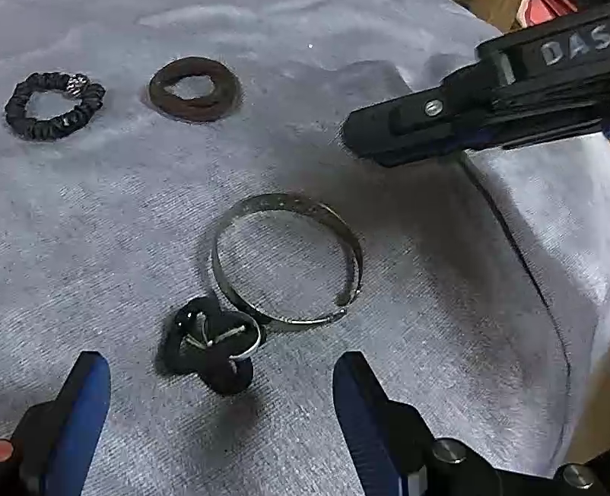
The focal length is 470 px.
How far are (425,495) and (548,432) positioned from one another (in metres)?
0.137

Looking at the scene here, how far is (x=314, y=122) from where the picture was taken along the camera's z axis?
0.782ft

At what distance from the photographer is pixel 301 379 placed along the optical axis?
159 mm

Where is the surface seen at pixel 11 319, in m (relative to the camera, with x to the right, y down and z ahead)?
(-0.104, 0.027, 0.142)

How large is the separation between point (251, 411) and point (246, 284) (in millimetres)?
49

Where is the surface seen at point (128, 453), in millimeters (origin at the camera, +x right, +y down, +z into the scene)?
(-53, 65, 129)

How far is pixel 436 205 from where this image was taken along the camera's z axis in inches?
8.83

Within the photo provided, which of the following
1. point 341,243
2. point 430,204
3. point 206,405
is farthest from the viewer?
point 430,204

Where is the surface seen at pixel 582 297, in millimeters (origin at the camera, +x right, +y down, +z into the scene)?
(152, 26, 219)

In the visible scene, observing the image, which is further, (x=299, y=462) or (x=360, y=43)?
(x=360, y=43)

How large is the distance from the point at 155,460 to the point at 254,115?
17.3 centimetres

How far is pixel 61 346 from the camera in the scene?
0.467ft

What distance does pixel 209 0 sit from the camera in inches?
13.16

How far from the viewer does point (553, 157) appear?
29.4 centimetres

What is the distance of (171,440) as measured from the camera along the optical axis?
135 millimetres

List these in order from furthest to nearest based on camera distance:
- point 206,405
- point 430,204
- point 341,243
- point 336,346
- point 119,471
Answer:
point 430,204 → point 341,243 → point 336,346 → point 206,405 → point 119,471

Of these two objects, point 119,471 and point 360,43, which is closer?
point 119,471

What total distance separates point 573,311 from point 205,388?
18.5cm

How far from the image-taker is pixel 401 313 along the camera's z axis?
0.606ft

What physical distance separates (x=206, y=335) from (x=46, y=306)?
0.062 meters

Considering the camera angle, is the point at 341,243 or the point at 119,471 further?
the point at 341,243

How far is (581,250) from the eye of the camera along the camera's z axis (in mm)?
242

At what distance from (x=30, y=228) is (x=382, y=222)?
0.499 ft
